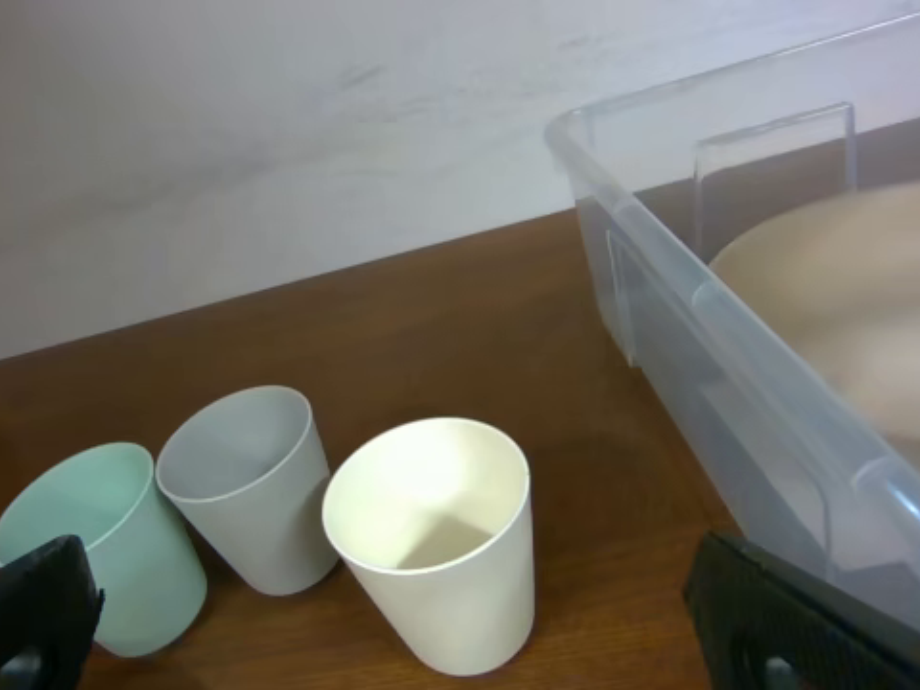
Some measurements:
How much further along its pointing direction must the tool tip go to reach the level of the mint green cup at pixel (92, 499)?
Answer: About 0.183 m
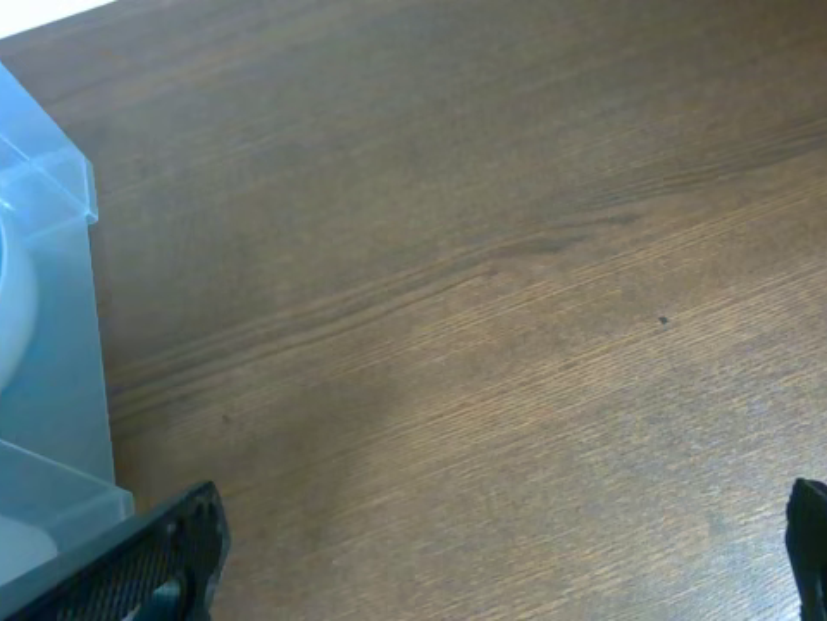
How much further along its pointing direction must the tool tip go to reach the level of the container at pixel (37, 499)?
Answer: About 0.142 m
